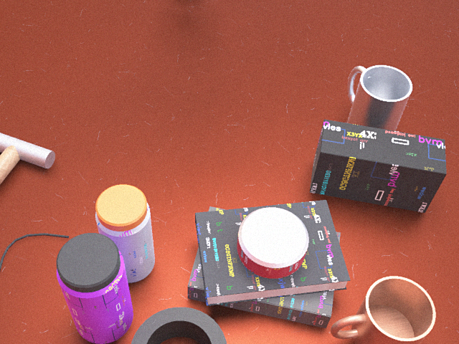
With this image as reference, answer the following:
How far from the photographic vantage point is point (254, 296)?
28.22 inches

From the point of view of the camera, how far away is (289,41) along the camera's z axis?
107.1 cm

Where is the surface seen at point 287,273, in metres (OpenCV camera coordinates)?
(0.069, 0.121, 0.706)

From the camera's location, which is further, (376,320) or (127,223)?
(376,320)

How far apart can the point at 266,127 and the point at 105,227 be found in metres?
0.361

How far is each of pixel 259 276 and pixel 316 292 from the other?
0.076 m

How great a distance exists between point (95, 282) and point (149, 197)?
10.23 inches

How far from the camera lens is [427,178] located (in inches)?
31.34

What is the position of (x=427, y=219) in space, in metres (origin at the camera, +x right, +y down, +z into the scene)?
(0.283, 0.068, 0.849)

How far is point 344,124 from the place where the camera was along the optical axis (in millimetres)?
827

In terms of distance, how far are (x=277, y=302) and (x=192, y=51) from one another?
0.506 metres

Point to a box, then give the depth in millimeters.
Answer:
[378, 165], 794 millimeters

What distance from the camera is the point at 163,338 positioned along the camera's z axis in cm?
71.3

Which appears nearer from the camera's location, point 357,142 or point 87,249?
point 87,249

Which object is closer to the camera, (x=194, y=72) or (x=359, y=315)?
(x=359, y=315)

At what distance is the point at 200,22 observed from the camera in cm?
109.2

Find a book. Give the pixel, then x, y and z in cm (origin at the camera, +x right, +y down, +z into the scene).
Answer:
(250, 287), at (2.5, 13.7, 70.6)

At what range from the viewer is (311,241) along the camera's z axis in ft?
2.457

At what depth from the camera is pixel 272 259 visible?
690mm
